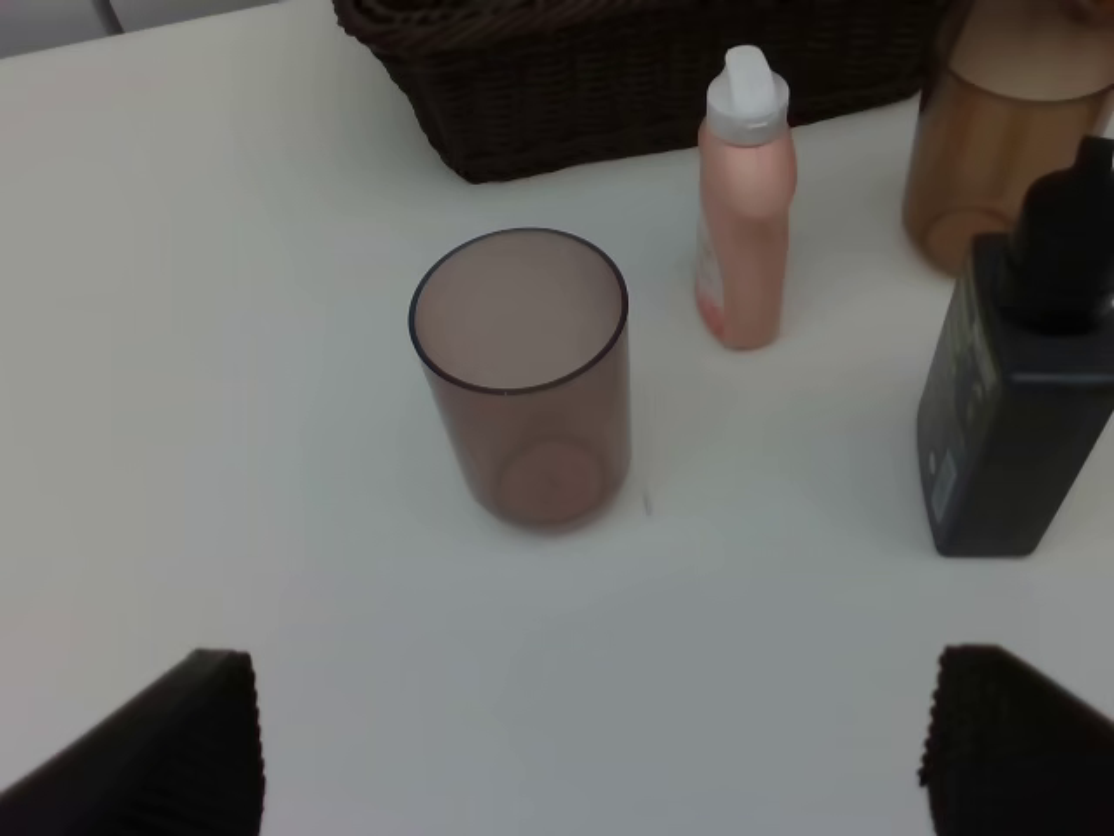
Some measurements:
Query: From this photo, how wide is the pink bottle located at column 747, row 209?
Result: 3.3 cm.
Query: In this picture, how far from the camera is the pump bottle located at column 1027, row 401?
Result: 30.6 cm.
Query: How far do you reckon the pink bottle located at column 747, row 209 is from the pump bottle located at column 1027, row 401?
Result: 12.4 cm.
